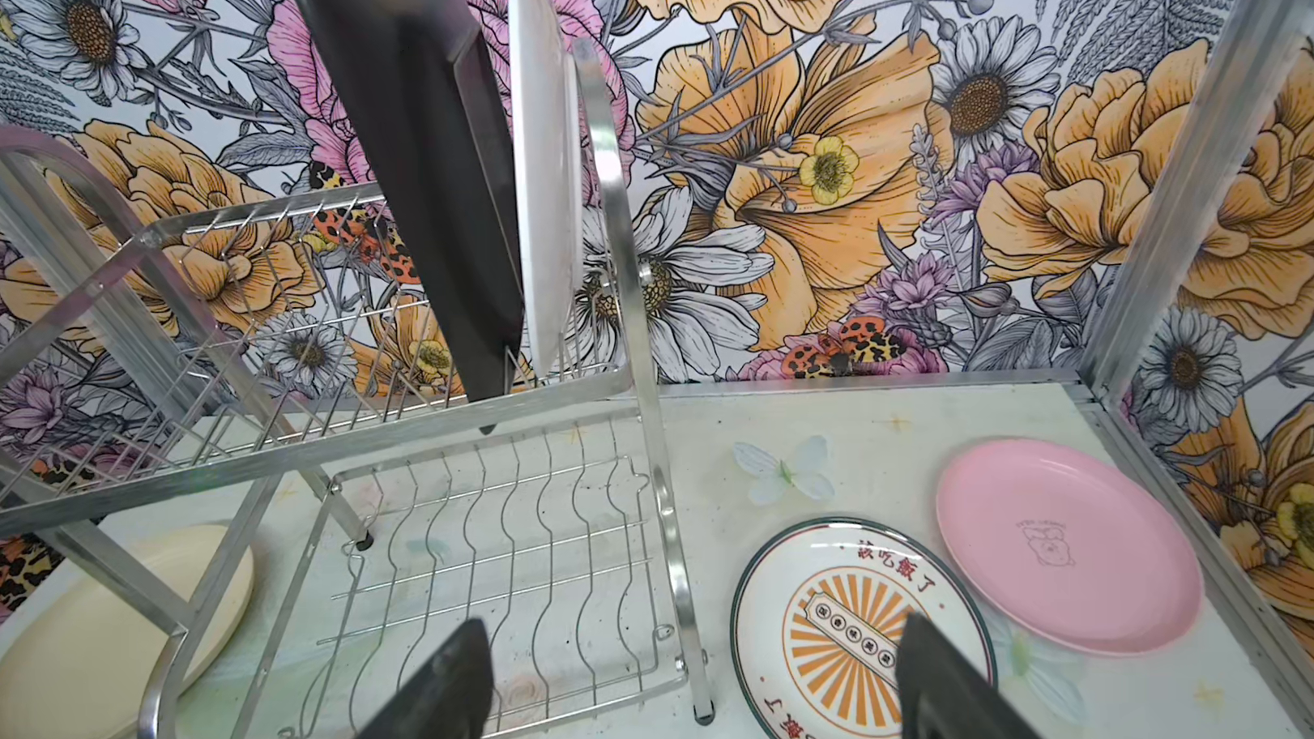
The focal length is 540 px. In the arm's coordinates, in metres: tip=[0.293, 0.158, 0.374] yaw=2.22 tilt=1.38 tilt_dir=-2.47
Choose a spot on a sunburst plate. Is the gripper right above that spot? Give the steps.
Sunburst plate: at (855, 645)
Where the gripper would land: below the image
Offset right in the image ≈ 0.104 m
Offset up in the image ≈ 0.162 m
Image right, in the arm's axes = (cos(yaw), sin(yaw)) = (cos(2.22), sin(2.22)) = (-0.605, 0.797)
Image up, in the arm's axes = (-sin(yaw), cos(yaw)) = (-0.797, -0.605)
Move = offset right * image right + offset up * image up = 0.104 * (-0.605, 0.797) + 0.162 * (-0.797, -0.605) = (-0.192, -0.015) m
New position = tip + move = (0.293, 0.158) + (-0.192, -0.015) = (0.101, 0.143) m
Length of the move = sqrt((-0.192)^2 + (-0.015)^2) = 0.193 m
Lined up (within 0.02 m)? 0.193 >= 0.02, so no
